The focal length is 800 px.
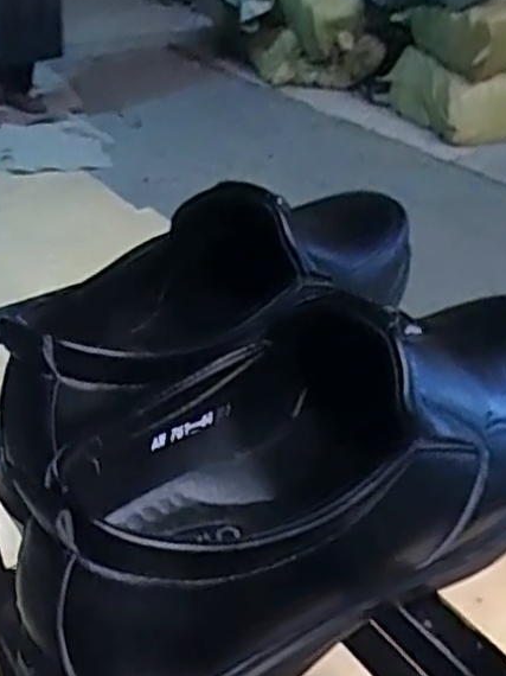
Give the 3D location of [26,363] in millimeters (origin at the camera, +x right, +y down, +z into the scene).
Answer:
(-81, 9, 281)

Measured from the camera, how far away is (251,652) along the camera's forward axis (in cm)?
24.9

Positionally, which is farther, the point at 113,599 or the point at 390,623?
the point at 390,623

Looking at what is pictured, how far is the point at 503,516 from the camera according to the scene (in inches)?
12.65

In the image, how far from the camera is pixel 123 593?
21.8 centimetres

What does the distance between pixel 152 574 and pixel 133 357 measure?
0.094m

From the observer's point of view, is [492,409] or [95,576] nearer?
[95,576]

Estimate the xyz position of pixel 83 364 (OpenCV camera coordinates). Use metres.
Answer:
(-0.060, 0.010, 0.282)

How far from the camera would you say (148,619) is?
226 millimetres

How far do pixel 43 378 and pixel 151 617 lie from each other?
99mm

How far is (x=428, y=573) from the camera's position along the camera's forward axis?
0.965 ft

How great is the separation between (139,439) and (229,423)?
44mm

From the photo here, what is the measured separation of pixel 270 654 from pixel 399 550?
0.060 m

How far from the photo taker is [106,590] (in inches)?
8.53

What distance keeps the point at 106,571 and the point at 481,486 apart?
0.152m

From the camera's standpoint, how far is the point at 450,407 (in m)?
0.296

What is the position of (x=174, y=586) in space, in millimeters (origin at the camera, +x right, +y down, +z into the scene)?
(-22, 71, 221)

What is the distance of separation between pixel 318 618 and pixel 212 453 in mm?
75

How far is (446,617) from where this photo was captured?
0.311m

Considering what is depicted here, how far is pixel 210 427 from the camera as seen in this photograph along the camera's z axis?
0.308 m
